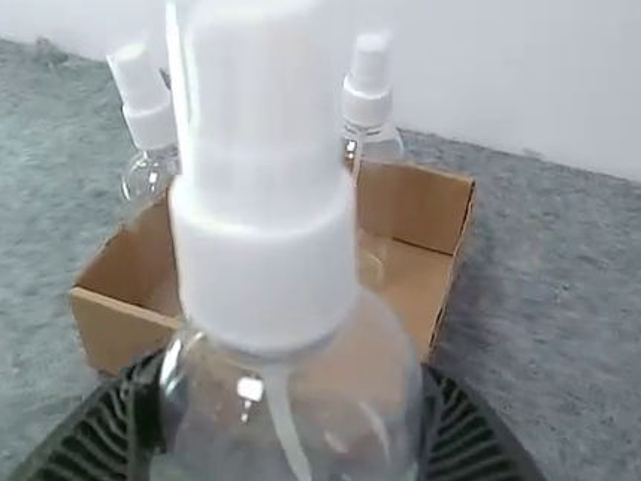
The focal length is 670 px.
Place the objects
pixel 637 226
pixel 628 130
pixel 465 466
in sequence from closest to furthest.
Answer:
pixel 465 466 → pixel 637 226 → pixel 628 130

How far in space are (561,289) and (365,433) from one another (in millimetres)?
281

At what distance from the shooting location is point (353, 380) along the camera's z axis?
0.347 ft

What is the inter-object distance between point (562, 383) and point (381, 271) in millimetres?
109

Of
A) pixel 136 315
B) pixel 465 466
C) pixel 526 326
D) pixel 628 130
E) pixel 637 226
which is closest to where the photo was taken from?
pixel 465 466

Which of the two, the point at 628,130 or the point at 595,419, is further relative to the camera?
the point at 628,130

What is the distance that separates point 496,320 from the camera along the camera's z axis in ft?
1.129

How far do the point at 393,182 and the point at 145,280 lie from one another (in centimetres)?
14.8

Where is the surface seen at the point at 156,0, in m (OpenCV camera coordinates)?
(-0.128, -0.186, 0.520)

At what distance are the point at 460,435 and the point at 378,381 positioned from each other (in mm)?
15

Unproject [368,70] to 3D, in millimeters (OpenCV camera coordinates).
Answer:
(23, -82, 326)

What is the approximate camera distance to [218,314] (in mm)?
92

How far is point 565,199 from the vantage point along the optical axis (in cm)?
41.5

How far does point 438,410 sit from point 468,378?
0.219m

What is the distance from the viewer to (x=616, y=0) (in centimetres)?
41.9

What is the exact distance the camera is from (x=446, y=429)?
103mm

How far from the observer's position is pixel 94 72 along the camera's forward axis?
53.0 centimetres

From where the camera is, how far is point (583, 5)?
427 mm

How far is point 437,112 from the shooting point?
502mm

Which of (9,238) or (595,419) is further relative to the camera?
(9,238)

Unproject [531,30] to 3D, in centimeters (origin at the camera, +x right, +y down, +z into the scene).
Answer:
(13.8, -13.8, 44.6)

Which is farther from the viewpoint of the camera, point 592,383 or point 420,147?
point 420,147

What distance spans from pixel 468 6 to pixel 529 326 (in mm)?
227
